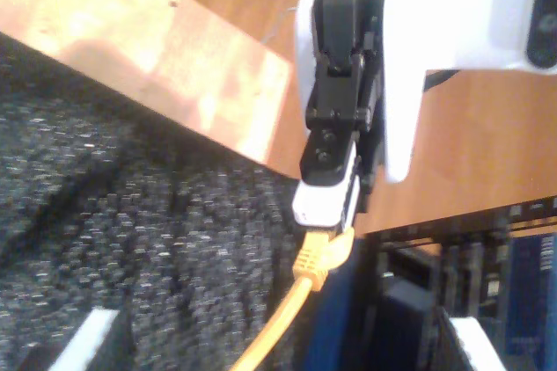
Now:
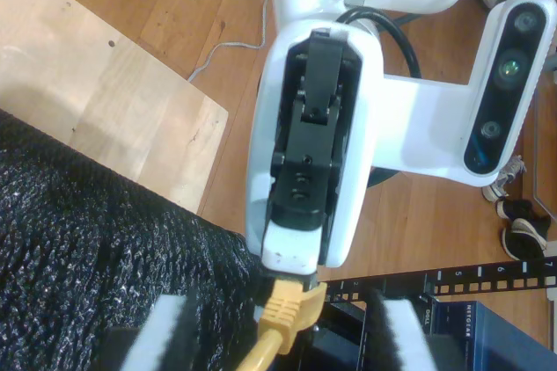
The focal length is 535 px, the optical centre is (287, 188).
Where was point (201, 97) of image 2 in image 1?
[262, 51]
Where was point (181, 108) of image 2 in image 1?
[244, 63]
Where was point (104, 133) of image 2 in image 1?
[171, 91]
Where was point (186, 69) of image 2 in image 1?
[255, 34]
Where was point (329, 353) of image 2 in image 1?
[405, 301]
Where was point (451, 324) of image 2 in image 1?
[530, 261]
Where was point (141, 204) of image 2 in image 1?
[207, 154]
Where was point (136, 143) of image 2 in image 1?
[202, 100]
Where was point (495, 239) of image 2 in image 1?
out of view
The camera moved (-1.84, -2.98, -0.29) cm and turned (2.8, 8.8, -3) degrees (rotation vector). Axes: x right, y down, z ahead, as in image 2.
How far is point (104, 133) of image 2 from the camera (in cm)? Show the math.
Match in image 1: (171, 91)
Lens distortion: small
Corrected for the turn = (171, 91) rotated by (-2.8, -8.8, 3) degrees = (88, 106)
Parallax in y = 106 − 133 = -27 px
Pixels from centre = 106 − 188 = -82 px
Depth = (focal length × move down − pixels from centre × move ahead) ÷ parallax = (535 × (-2.98) − (-82) × (-0.29)) ÷ (-27) = (-1594.3 − 23.78) ÷ (-27) = -1618.08 ÷ (-27) = 59.9 cm
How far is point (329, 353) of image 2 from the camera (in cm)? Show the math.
Match in image 1: (405, 301)
Lens distortion: small
Corrected for the turn = (405, 301) rotated by (-2.8, -8.8, 3) degrees = (315, 330)
Parallax in y = 330 − 353 = -23 px
Pixels from centre = 330 − 188 = 142 px
Depth = (focal length × move down − pixels from centre × move ahead) ÷ parallax = (535 × (-2.98) − 142 × (-0.29)) ÷ (-23) = (-1594.3 − (-41.18)) ÷ (-23) = -1553.12 ÷ (-23) = 67.5 cm
